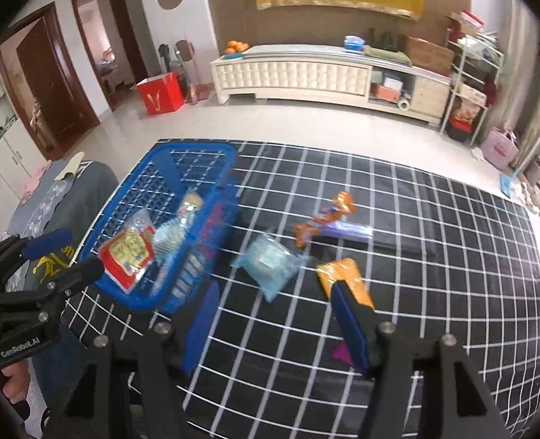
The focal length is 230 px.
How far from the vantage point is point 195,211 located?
1.160 feet

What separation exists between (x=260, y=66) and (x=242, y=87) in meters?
0.23

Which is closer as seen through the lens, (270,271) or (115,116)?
(270,271)

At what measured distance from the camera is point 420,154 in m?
1.05

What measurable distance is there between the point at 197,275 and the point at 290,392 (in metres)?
0.19

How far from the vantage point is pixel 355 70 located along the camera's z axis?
43.78 inches

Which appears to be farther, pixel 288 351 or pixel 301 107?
pixel 301 107

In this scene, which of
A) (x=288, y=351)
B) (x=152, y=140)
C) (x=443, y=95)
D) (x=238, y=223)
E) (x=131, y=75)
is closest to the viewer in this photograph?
(x=288, y=351)

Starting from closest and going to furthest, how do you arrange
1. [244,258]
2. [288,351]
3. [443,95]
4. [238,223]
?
[288,351]
[244,258]
[238,223]
[443,95]

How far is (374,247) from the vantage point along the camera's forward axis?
322 millimetres

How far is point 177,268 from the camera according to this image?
205mm

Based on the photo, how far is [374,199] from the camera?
376 millimetres

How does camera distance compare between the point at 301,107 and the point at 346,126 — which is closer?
the point at 346,126

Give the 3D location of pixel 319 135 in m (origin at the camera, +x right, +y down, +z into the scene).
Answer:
(0.278, -0.477, 1.194)

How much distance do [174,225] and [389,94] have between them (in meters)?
1.50

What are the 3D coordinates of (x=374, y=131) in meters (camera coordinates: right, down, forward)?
(0.630, -0.537, 1.184)

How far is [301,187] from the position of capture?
0.41 m

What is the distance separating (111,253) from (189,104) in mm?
1830

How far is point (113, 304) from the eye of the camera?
0.990 feet

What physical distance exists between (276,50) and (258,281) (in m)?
1.50

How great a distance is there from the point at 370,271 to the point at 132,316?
1.242 feet

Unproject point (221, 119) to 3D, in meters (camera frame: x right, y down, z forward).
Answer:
(-0.339, -0.691, 1.427)

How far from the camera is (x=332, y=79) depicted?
3.985ft
